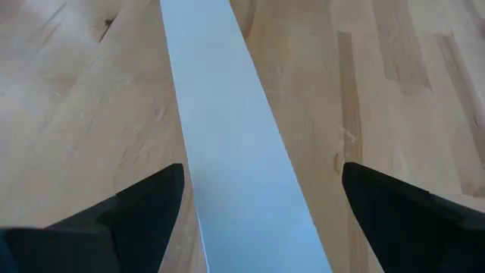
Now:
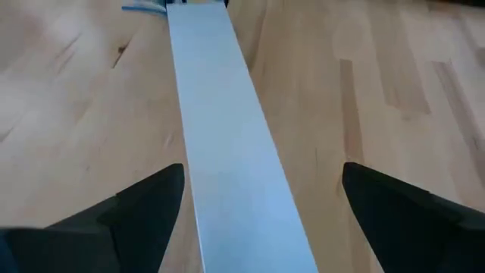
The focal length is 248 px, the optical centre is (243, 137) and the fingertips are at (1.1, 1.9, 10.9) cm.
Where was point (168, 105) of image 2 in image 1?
[160, 78]
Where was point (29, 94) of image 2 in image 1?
[9, 70]
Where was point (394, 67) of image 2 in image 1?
[394, 40]
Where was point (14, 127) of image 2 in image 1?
out of view
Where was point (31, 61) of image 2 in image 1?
[10, 34]
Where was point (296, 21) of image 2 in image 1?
out of view
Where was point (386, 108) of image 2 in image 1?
[386, 83]
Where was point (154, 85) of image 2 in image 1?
[144, 59]
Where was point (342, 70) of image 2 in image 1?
[340, 43]
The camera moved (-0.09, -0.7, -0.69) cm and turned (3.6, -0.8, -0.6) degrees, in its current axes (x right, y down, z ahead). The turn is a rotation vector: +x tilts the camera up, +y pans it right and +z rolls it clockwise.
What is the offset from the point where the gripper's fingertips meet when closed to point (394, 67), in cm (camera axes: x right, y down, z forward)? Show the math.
In image 1: (394, 40)
Lens distortion: small
With the camera's turn undone = (394, 40) rotated by (-3.6, 0.8, 0.6) degrees = (396, 58)
Disparity in y = 58 - 67 = -9 px, too small to triangulate
Depth by eye ≈ 26.8 cm
Right of the camera ≈ 16.6 cm
Down from the camera ≈ -7.7 cm
Offset = (right, down, depth) - fingertips = (16.6, -7.7, 26.8) - (1.1, 1.9, 10.9) = (15.5, -9.6, 15.9) cm
Between the fingers? no
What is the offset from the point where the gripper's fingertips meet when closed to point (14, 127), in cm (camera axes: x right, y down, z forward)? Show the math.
In image 1: out of view, so can't triangulate
Depth by eye ≈ 19.3 cm
Right of the camera ≈ -18.1 cm
Down from the camera ≈ -0.8 cm
Offset = (right, down, depth) - fingertips = (-18.1, -0.8, 19.3) - (1.1, 1.9, 10.9) = (-19.2, -2.7, 8.4) cm
Between the fingers? no
